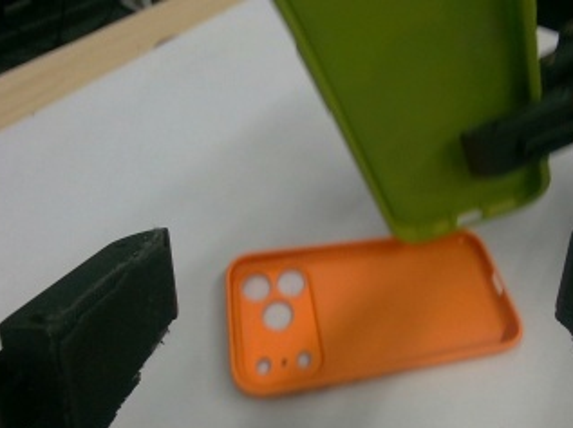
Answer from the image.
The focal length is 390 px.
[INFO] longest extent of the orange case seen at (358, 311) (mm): 153
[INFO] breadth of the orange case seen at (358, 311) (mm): 74
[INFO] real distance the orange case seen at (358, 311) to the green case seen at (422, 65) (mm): 130
